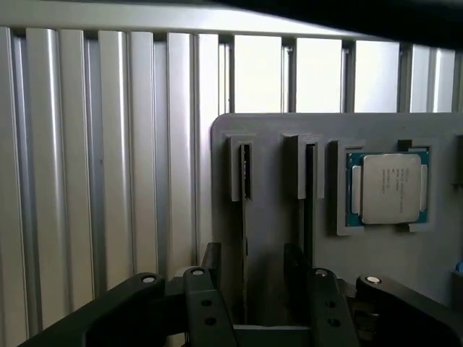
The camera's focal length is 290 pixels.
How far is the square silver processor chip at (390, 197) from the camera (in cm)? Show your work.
Real size ~ 4.2 cm
Edges: (390, 223), (391, 154)
Apparent size = sqrt((391 - 390)**2 + (223 - 154)**2) = 69 px
Depth = focal length * real size / apparent size = 290 * 4.2 / 69 = 17.7 cm
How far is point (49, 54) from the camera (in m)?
0.169
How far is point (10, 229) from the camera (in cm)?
17.3
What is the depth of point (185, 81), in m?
0.177
